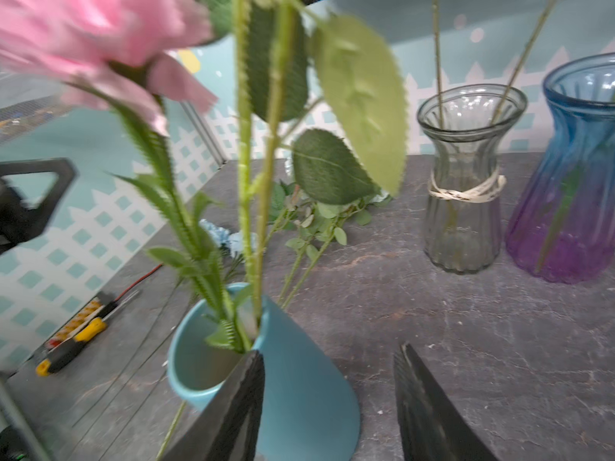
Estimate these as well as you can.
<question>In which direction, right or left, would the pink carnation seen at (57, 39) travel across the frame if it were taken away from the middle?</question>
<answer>left</answer>
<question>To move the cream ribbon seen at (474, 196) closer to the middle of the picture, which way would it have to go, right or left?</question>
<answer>left</answer>
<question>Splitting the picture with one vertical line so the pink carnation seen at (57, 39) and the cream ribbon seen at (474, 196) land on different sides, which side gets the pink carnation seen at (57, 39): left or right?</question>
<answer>left</answer>
